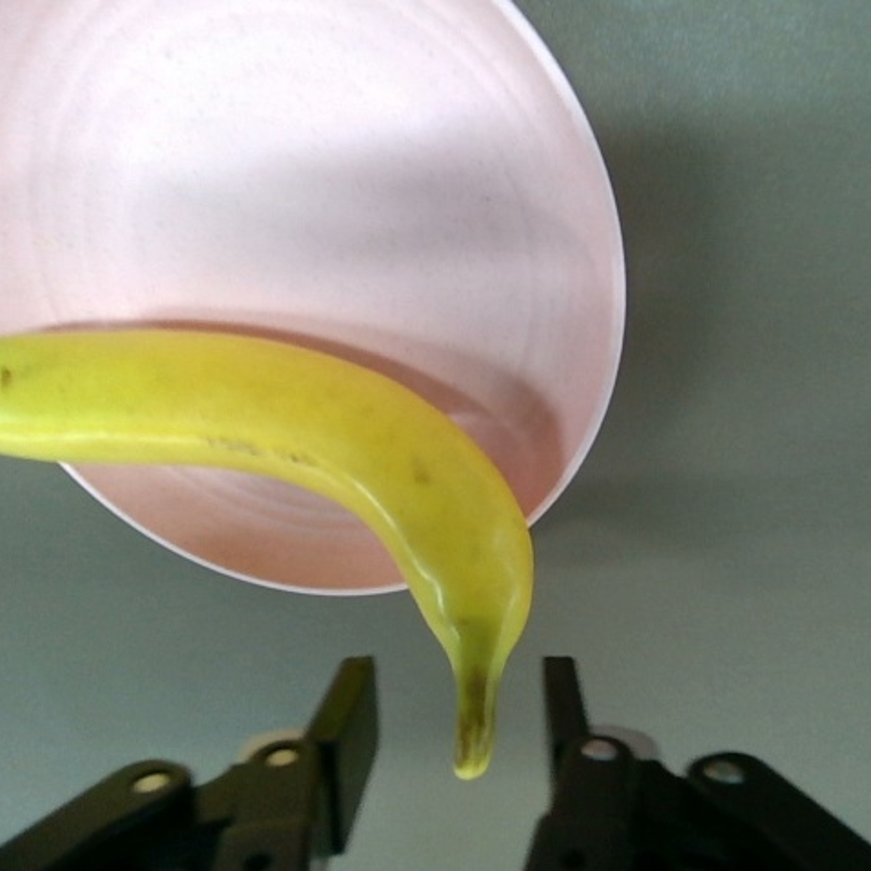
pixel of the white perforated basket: no white perforated basket in this image
plate position in the image: column 283, row 254
